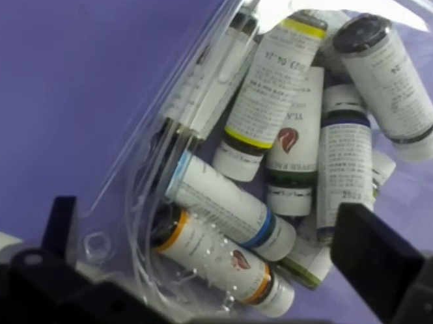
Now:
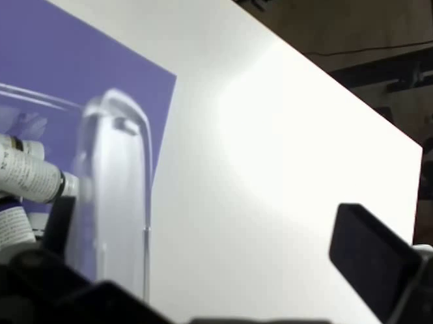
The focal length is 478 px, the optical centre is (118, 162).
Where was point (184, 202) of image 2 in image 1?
out of view
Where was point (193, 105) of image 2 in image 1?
out of view
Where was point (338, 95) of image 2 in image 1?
out of view
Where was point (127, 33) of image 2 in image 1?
out of view
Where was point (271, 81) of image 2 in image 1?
out of view
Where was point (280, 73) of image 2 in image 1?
out of view
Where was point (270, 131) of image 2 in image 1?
out of view
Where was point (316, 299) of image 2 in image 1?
out of view
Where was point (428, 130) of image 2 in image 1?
out of view
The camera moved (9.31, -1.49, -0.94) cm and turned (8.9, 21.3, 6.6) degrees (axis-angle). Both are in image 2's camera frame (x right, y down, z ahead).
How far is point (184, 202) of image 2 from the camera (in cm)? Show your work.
In image 1: out of view, so can't triangulate
Estimated depth ≈ 38.4 cm
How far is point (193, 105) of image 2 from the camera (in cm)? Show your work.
In image 1: out of view, so can't triangulate
Estimated depth ≈ 39.6 cm
